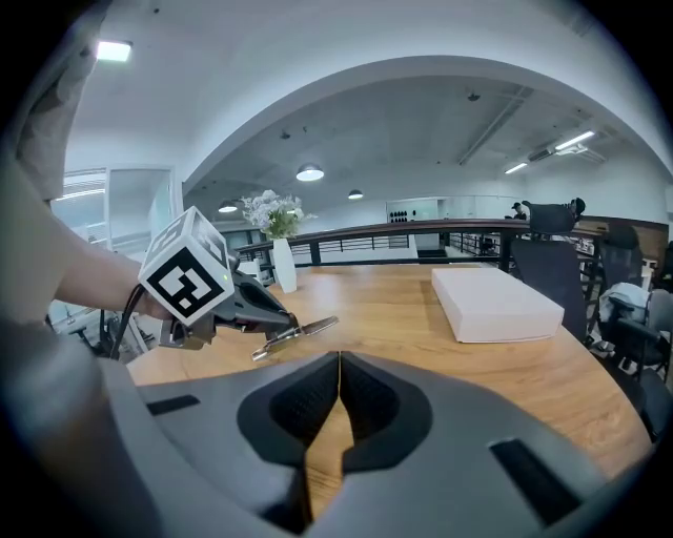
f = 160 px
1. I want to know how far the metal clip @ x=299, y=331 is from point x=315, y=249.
95.5 cm
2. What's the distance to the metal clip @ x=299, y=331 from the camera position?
22.5 cm
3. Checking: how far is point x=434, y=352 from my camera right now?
23.2 cm
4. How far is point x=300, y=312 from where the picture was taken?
44.0 cm
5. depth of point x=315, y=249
113.8 cm
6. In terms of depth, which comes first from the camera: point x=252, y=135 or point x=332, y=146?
Point x=252, y=135
